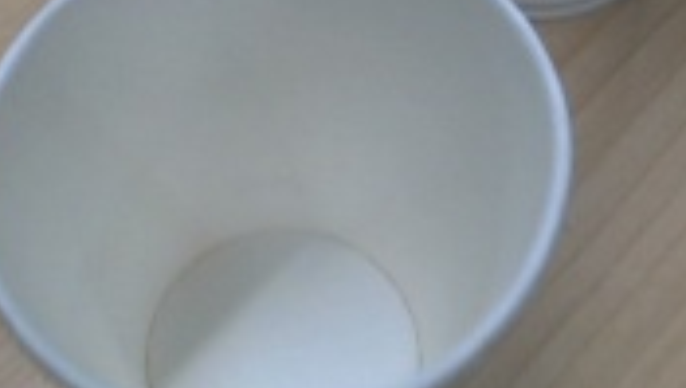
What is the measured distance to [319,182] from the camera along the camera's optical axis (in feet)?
0.551

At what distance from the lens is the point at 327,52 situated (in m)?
0.144

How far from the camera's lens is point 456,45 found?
0.130 metres

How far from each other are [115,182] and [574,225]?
0.322 ft

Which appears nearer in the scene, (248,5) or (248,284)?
(248,5)

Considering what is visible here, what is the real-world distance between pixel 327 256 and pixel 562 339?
50 millimetres

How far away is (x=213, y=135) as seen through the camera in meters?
0.155

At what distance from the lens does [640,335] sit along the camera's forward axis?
6.84 inches

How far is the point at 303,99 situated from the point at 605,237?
0.247 ft

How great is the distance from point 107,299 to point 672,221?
0.392 feet

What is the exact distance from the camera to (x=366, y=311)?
174mm

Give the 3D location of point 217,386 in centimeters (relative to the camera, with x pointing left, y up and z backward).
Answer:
(2.5, -3.7, -16.5)

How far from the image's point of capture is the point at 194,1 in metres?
0.134

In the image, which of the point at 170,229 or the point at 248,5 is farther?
the point at 170,229

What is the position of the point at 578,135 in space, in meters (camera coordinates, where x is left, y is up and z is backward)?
(-0.053, 0.013, -0.198)

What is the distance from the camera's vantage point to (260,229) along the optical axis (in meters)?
0.181

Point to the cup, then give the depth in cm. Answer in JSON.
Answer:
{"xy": [272, 197], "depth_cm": 17.3}
